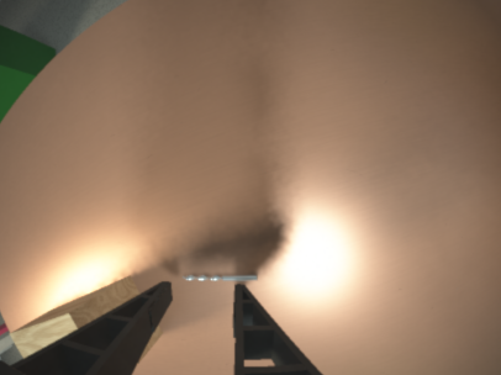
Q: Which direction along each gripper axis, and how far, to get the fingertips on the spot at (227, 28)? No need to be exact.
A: 0.01 metres right, 0.18 metres up, 0.02 metres forward.
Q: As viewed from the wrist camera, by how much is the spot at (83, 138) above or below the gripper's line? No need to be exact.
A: 0.11 metres up.
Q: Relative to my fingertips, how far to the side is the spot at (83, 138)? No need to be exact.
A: 0.11 metres left.
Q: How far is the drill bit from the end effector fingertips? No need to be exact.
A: Around 0.02 metres.
